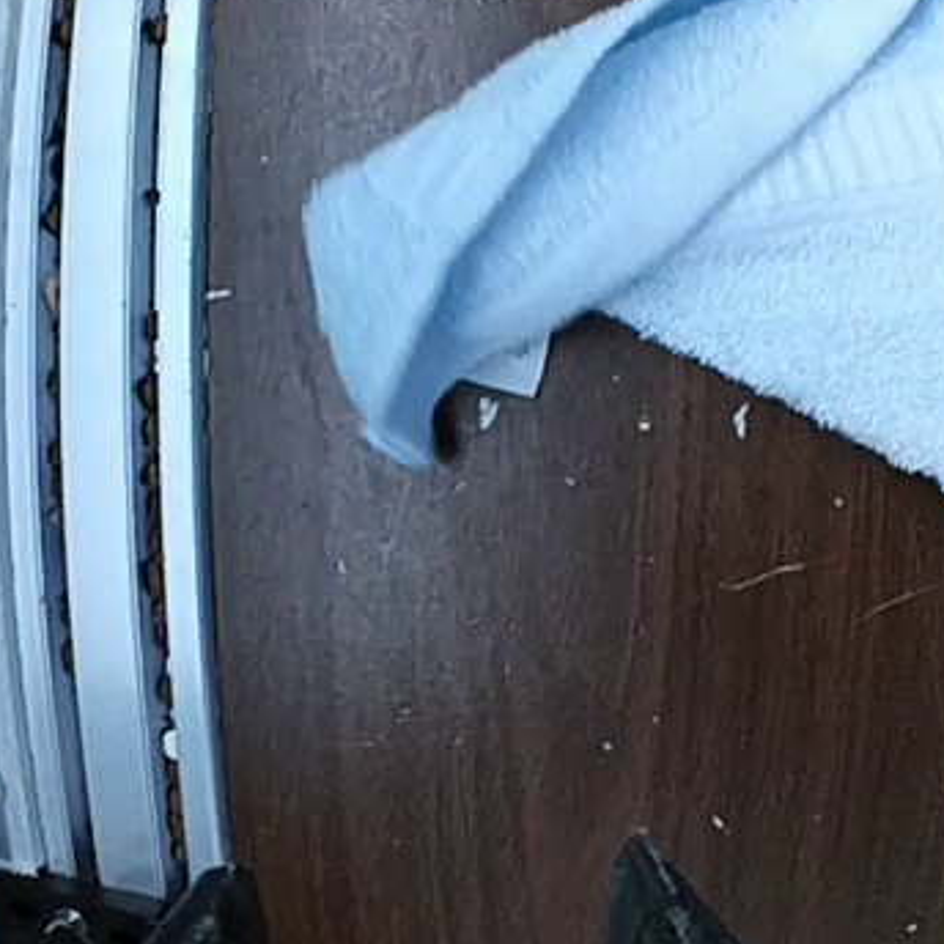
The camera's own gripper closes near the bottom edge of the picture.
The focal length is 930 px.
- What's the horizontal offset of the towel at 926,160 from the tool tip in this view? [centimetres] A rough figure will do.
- Close to 10cm right.
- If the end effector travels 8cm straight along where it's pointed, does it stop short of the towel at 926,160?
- yes
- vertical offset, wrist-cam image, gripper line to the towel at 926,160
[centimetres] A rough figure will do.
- Roughly 7cm up.
